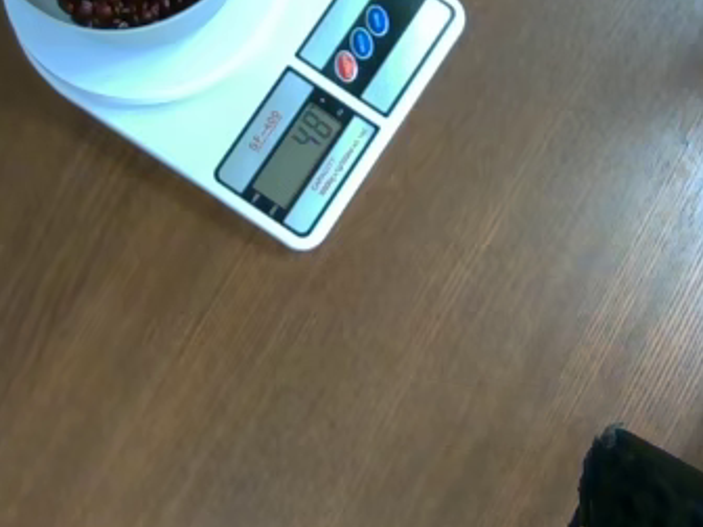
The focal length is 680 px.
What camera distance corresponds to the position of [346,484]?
13.33 inches

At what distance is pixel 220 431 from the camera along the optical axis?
33.7 centimetres

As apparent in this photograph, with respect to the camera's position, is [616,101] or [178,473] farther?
[616,101]

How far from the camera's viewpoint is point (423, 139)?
1.169ft

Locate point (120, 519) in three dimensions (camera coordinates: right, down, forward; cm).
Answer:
(-11.4, 12.6, 33.0)

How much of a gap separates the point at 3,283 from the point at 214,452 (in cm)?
14.0

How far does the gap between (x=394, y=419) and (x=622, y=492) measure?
0.252 metres

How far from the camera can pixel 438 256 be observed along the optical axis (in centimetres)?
35.1

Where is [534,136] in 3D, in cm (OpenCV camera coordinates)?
(9.4, -6.6, 36.0)

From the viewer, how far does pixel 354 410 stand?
0.342 m

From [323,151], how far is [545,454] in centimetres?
18.2

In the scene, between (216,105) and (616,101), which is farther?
(616,101)

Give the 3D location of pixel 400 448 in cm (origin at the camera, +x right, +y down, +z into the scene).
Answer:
(2.3, 9.0, 34.2)

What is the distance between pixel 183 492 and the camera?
0.333m

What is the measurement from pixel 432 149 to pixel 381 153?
1.03 inches

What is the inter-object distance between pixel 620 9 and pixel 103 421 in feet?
1.129

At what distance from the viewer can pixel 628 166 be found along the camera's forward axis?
362 mm

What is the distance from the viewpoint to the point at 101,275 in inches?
13.38

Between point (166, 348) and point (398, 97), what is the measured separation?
172 millimetres

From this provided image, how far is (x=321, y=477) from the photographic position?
33.8 cm
